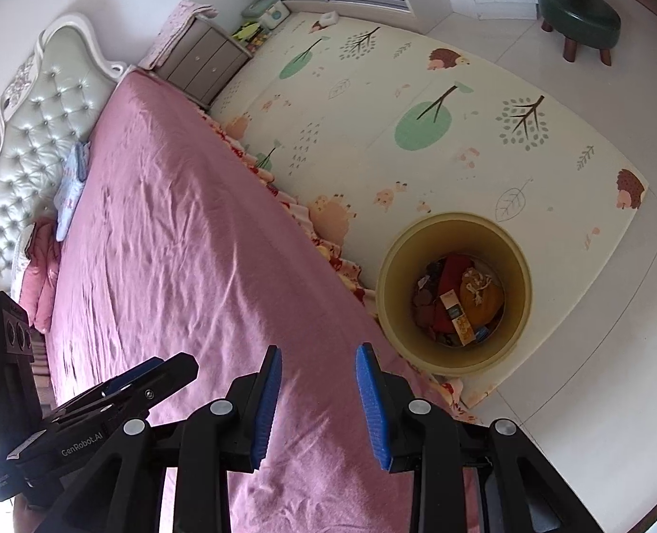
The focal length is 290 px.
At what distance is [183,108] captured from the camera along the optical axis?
853mm

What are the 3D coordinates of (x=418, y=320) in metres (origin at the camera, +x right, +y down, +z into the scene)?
(0.214, 0.125, 0.664)

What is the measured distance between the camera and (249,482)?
0.28 meters

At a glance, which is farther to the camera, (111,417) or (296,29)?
(296,29)

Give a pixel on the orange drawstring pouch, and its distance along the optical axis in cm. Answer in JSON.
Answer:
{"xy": [479, 300], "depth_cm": 58.1}

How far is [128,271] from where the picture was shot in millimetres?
526

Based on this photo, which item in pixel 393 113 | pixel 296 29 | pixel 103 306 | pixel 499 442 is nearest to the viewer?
pixel 499 442

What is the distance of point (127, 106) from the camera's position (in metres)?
0.86

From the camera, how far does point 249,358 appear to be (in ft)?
1.06

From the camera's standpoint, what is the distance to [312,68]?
3.560ft

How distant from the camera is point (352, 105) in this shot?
0.94 metres

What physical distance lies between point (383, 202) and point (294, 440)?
2.306 ft

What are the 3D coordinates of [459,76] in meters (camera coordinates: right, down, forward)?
(0.446, -0.646, 0.763)

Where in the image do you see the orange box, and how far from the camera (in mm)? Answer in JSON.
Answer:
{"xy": [455, 316], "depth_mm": 586}

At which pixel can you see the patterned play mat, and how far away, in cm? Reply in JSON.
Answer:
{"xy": [415, 116], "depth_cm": 82.3}

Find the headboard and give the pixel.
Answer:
(29,150)

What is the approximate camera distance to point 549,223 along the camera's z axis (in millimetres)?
596

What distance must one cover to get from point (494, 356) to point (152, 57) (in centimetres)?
187.5

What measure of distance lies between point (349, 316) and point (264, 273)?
0.476 feet

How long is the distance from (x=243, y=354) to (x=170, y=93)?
1.22 meters

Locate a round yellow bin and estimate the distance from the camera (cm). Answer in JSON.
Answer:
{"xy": [455, 292], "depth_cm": 61.8}

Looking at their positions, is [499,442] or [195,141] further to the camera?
[195,141]
